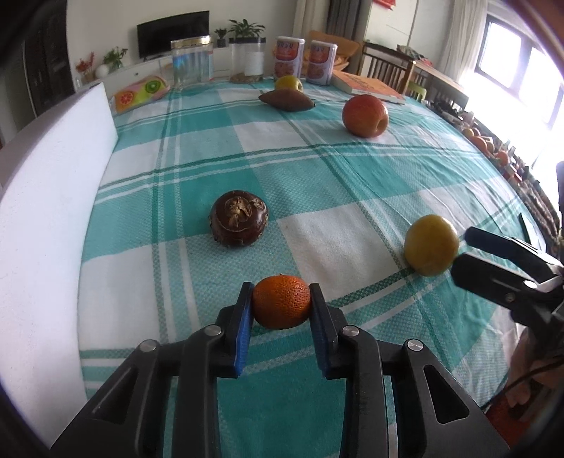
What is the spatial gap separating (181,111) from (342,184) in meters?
0.282

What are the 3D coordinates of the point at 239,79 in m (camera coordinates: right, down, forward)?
(-0.090, -0.345, 0.393)

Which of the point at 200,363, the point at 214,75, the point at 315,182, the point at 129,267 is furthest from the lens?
the point at 214,75

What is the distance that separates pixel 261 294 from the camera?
10.2 cm

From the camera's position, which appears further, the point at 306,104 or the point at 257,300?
the point at 306,104

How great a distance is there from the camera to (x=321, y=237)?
16.5 centimetres

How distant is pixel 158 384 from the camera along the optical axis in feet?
0.165

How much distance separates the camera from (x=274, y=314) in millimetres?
98

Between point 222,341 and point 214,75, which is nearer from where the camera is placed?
point 222,341

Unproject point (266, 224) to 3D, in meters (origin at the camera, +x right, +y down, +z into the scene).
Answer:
(-0.010, -0.007, 0.168)

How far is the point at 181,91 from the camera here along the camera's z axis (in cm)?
35.7

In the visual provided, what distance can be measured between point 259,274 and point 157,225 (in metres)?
0.094

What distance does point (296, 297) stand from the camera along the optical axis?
0.100m

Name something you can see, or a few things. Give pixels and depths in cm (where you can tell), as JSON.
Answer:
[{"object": "brown sweet potato", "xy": [286, 100], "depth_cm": 29.2}, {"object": "checked tablecloth", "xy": [317, 183], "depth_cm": 20.5}, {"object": "book", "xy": [370, 86], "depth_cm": 44.5}, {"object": "white foam board", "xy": [53, 197]}, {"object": "small orange tangerine", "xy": [281, 305], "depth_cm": 9.8}, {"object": "dark brown water chestnut", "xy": [239, 223]}]

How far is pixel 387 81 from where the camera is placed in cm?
156.4

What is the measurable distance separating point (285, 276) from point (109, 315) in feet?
0.414

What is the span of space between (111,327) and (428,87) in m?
3.689

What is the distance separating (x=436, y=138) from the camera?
0.355 meters
